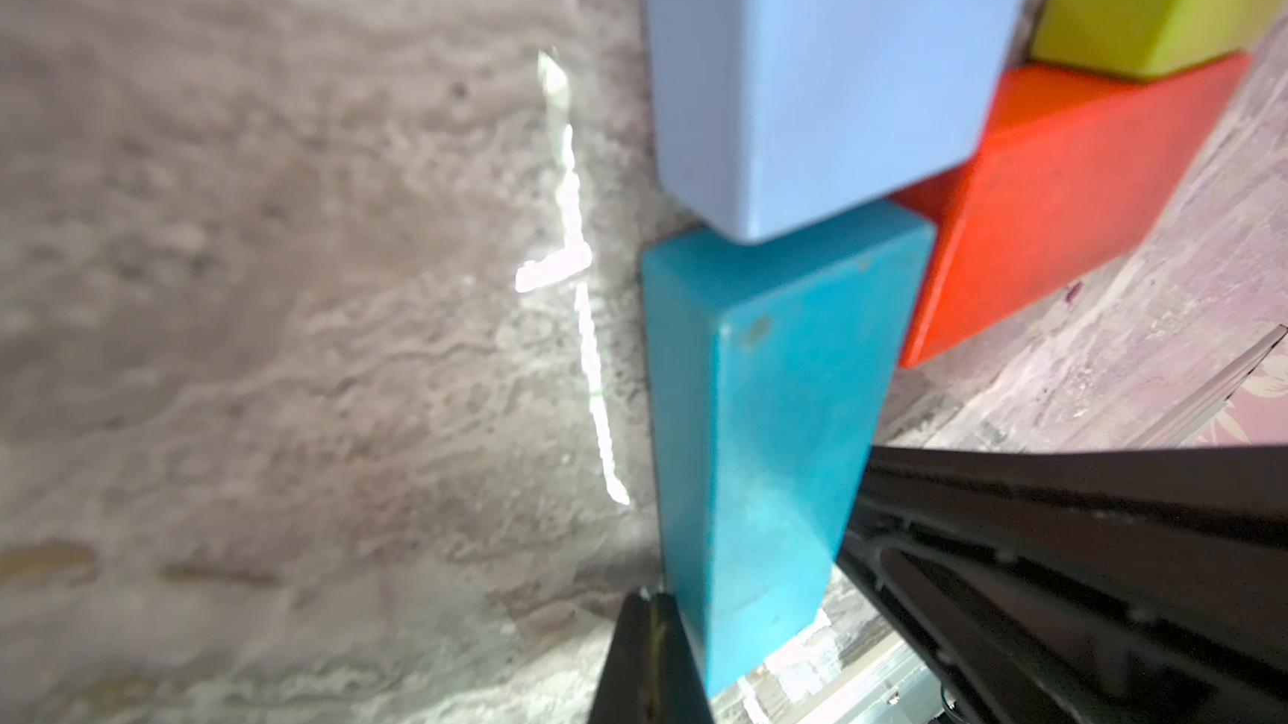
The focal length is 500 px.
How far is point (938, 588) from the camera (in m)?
0.09
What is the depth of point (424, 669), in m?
0.07
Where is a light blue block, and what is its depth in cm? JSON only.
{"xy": [831, 13], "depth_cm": 3.3}
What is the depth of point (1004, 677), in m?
0.09
